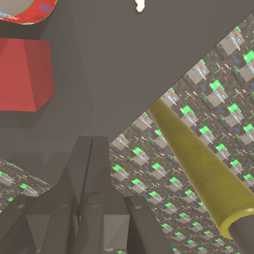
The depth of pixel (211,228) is 156.6 centimeters.
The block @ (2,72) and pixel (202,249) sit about 224.3 centimeters from each other.
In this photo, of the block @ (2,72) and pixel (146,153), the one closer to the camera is the block @ (2,72).
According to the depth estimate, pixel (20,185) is 112.4 centimeters from the camera.
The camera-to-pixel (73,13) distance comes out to 14.7 centimeters.
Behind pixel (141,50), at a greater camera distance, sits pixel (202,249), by 156.1 centimeters.
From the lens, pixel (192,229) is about 154.7 centimeters away.
